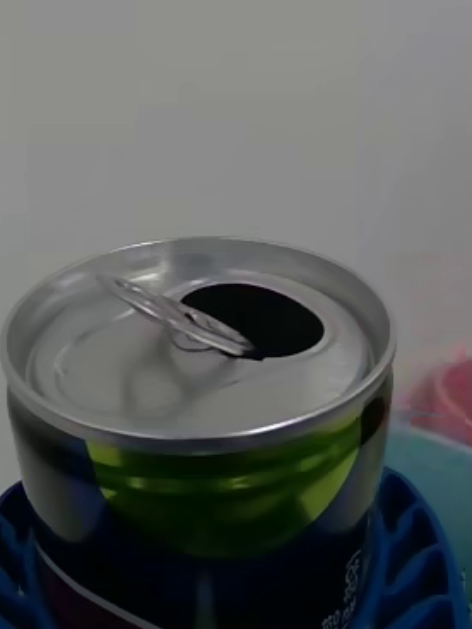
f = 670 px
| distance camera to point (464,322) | 51.5 centimetres. |
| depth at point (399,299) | 48.1 centimetres. |
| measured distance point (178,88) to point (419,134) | 17.4 centimetres. |
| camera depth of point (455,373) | 51.5 centimetres. |
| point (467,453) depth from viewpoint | 38.9 centimetres. |
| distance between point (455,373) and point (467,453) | 13.5 centimetres. |
